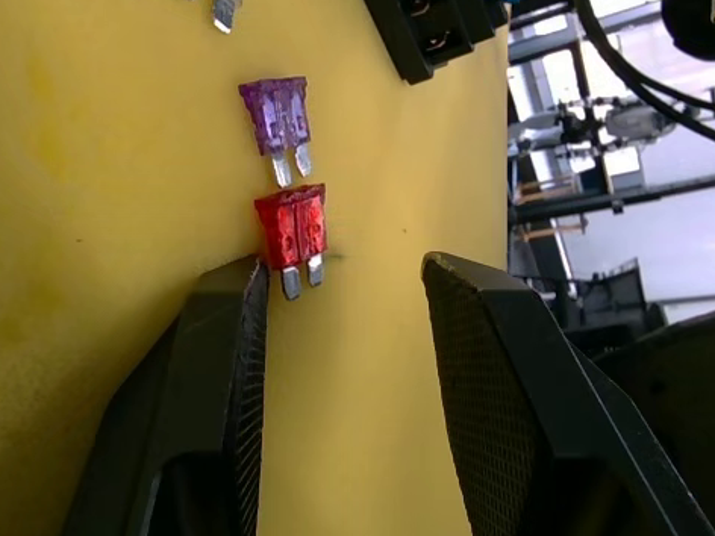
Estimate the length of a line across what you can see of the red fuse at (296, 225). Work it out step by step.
Real size ~ 1.8 cm
Endpoints: (288, 191), (311, 285)
Size in the image = sqrt((311 - 288)**2 + (285 - 191)**2) = 97 px
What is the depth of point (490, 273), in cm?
8.9
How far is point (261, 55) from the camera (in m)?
0.110
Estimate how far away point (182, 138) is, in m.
0.087
